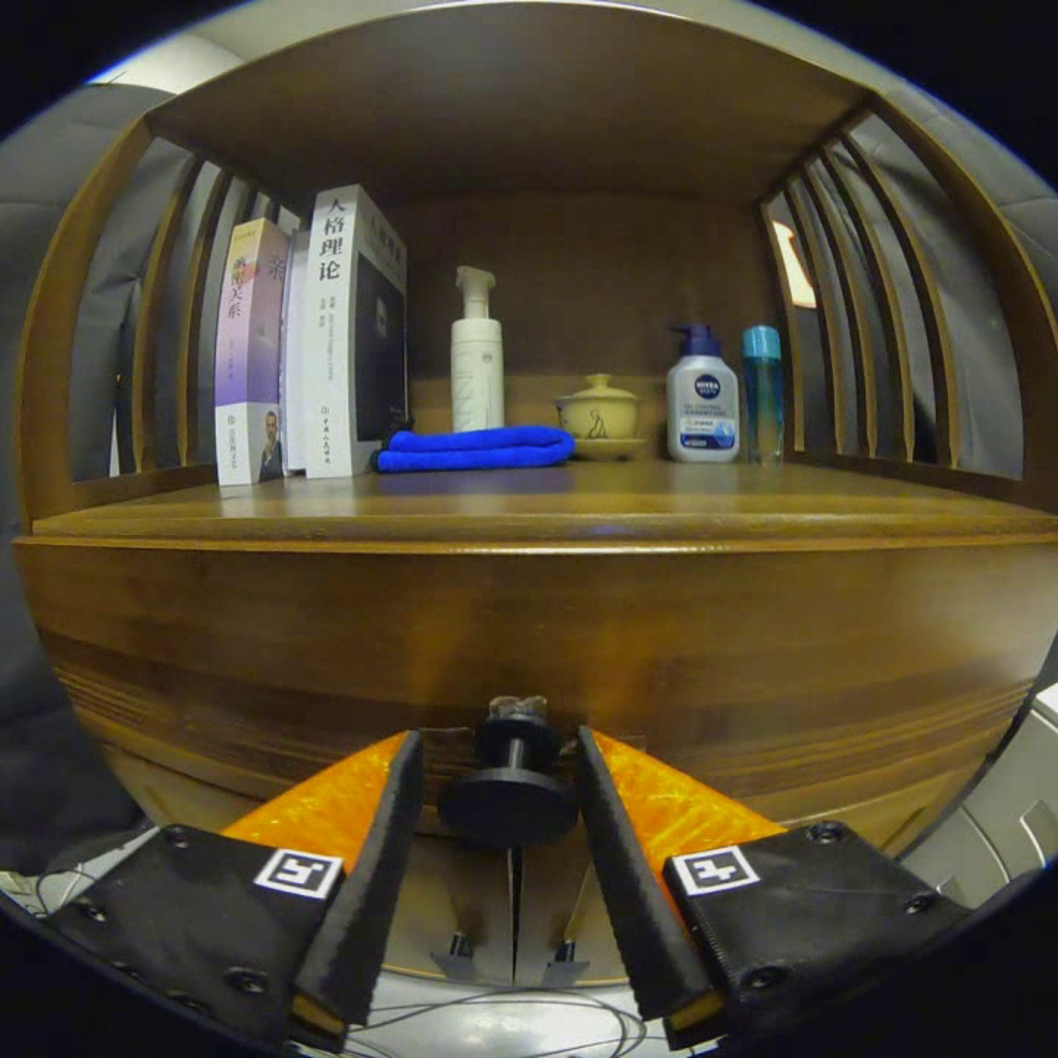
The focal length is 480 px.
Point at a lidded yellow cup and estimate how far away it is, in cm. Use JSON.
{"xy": [598, 415], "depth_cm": 37.4}
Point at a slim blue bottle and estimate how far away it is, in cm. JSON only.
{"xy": [763, 390], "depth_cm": 35.7}
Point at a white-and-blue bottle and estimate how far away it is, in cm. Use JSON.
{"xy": [701, 400], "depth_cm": 36.2}
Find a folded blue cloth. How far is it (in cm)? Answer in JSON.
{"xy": [475, 448], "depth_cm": 32.6}
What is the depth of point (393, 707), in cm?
14.5
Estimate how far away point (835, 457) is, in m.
0.346
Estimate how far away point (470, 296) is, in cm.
36.0
